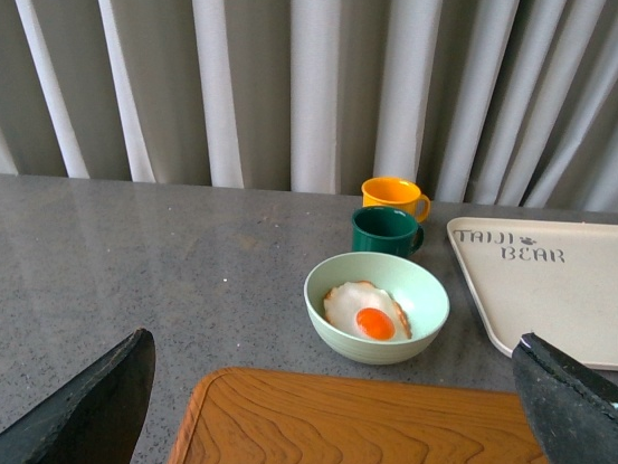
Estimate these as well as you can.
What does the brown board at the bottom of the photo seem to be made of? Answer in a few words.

Wood with visible grain

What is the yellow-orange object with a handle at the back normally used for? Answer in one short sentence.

It is a mug for drinking from.

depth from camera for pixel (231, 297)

Close to 0.473 meters.

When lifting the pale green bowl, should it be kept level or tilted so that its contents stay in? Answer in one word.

Level

